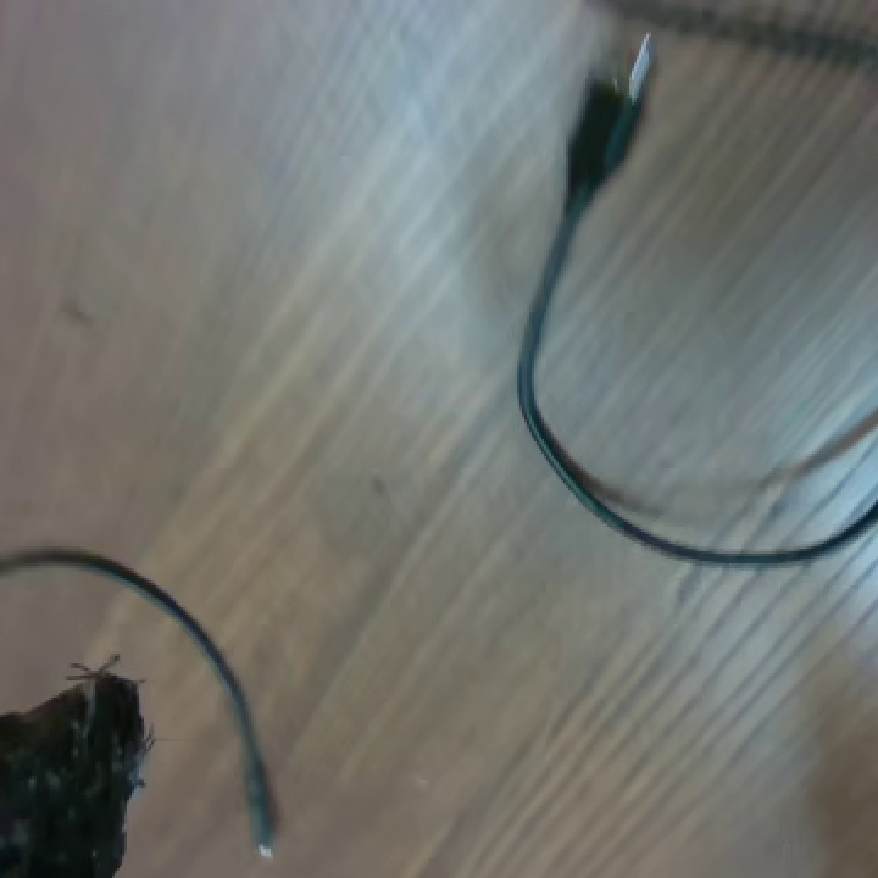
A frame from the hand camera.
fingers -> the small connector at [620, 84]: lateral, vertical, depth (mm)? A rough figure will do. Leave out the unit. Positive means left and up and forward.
-21, +69, +166
